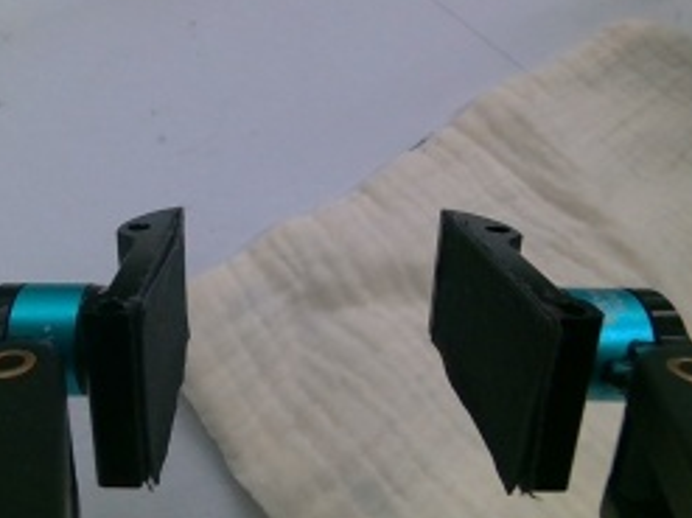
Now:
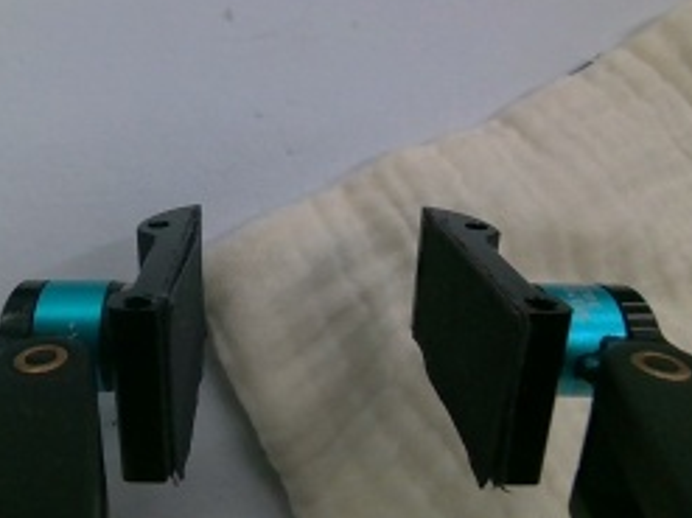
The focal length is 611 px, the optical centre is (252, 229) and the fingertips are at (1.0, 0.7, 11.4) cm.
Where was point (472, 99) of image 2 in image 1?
[336, 177]
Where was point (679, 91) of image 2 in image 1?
[489, 152]
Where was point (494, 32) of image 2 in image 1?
[352, 126]
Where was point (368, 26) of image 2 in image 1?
[260, 133]
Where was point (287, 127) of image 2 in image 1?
[206, 212]
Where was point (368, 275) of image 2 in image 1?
[267, 308]
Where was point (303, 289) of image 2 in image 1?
[223, 321]
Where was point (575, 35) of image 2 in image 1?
[414, 120]
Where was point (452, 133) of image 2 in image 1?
[322, 204]
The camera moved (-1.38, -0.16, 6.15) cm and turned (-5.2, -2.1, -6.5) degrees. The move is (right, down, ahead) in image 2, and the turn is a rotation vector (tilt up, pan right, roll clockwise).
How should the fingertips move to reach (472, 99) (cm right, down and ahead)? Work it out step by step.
Match in image 1: (336, 177)
Lens distortion: small
Corrected for the turn = (336, 177) rotated by (5.2, 2.1, 6.5) degrees = (369, 132)
Disparity in x = 369 - 472 = -103 px
Pixels from centre = 369 - 252 = 117 px
Depth = (focal length * move right - pixels from centre * move ahead) / disparity = (611 * (-1.38) - 117 * 6.15) / (-103) = (-843.18 - 719.55) / (-103) = -1562.73 / (-103) = 15.2 cm
Right of the camera = (x - centre x) * depth / focal length = (472 - 252) * 15.2 / 611 = 5.5 cm
Down from the camera = (y - centre y) * depth / focal length = (99 - 229) * 15.2 / 611 = -3.2 cm
Offset = (right, down, depth) - fingertips = (5.5, -3.2, 15.2) - (1.0, 0.7, 11.4) = (4.5, -3.9, 3.8) cm
Would the fingertips close on that exact spot? no
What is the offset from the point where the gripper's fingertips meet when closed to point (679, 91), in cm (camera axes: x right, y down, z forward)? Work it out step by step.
Match in image 1: (489, 152)
Lens distortion: small
Corrected for the turn = (489, 152) rotated by (5.2, 2.1, 6.5) degrees = (529, 123)
Disparity in x = 529 - 679 = -150 px
Pixels from centre = 529 - 252 = 277 px
Depth = (focal length * move right - pixels from centre * move ahead) / disparity = (611 * (-1.38) - 277 * 6.15) / (-150) = (-843.18 - 1703.55) / (-150) = -2546.73 / (-150) = 17.0 cm
Right of the camera = (x - centre x) * depth / focal length = (679 - 252) * 17.0 / 611 = 11.9 cm
Down from the camera = (y - centre y) * depth / focal length = (91 - 229) * 17.0 / 611 = -3.8 cm
Offset = (right, down, depth) - fingertips = (11.9, -3.8, 17.0) - (1.0, 0.7, 11.4) = (10.9, -4.5, 5.6) cm
Would the fingertips close on that exact spot? no
